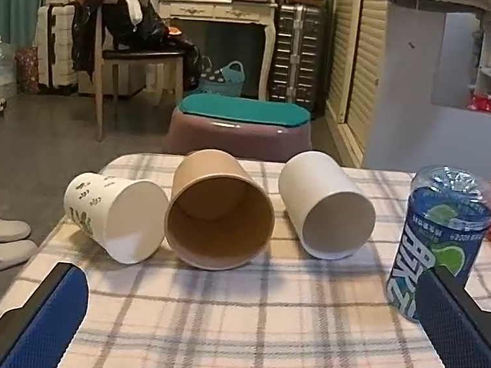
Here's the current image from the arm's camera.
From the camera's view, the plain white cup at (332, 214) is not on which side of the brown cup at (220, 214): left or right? left
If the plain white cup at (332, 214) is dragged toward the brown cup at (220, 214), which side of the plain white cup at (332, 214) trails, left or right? right
